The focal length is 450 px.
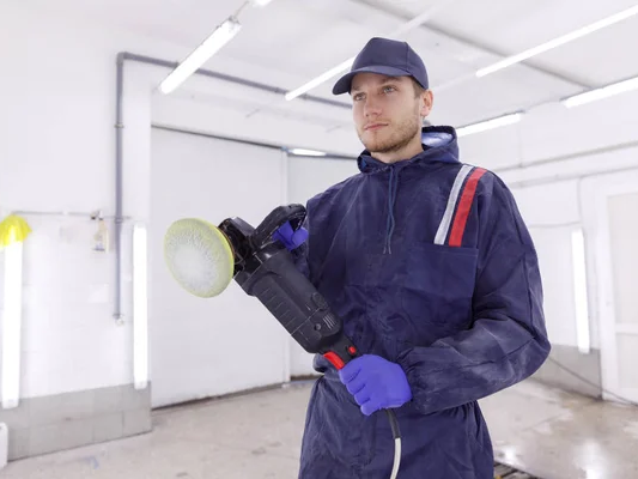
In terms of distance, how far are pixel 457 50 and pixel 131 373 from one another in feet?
11.6

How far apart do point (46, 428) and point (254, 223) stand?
2401 mm

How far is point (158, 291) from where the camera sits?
3970mm

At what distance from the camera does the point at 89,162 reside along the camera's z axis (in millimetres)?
3254

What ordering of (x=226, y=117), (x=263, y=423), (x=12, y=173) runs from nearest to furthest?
(x=12, y=173) < (x=263, y=423) < (x=226, y=117)

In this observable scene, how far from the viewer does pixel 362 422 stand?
1.00 metres

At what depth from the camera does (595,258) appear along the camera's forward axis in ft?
14.5

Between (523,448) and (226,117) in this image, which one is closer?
(523,448)

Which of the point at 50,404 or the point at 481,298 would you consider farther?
the point at 50,404

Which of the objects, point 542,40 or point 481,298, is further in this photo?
point 542,40

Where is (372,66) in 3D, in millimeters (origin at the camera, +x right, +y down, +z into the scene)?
(128, -411, 1078)

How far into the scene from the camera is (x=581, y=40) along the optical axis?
3601 millimetres

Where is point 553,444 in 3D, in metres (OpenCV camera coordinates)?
(1.63, 1.43, 3.18)

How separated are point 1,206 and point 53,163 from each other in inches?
17.0

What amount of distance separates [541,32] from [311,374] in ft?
12.5

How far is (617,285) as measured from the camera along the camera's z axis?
168 inches

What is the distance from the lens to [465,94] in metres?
4.81

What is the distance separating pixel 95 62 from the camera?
130 inches

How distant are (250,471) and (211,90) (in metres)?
3.02

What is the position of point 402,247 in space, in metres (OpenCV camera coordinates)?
(0.19, 0.02, 1.03)

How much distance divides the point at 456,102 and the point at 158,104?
317 cm

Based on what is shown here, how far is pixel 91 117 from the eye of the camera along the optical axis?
3.28 metres

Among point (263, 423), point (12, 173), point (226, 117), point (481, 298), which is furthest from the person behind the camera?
point (226, 117)
